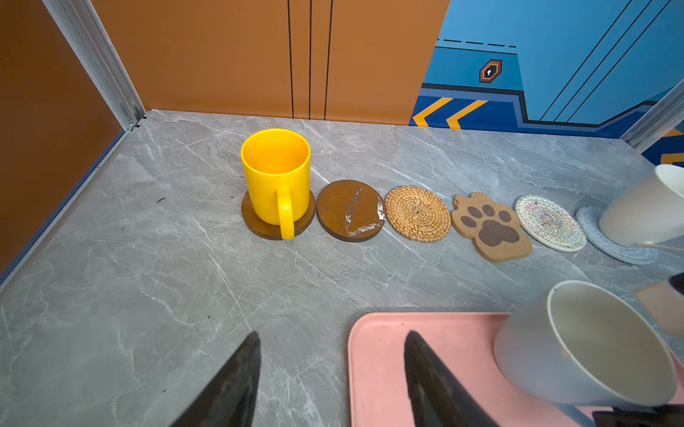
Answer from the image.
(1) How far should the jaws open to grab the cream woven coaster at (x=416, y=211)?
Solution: 106 mm
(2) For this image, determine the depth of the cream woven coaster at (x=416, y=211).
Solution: 386 mm
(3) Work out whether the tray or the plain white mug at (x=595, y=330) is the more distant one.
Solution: the tray
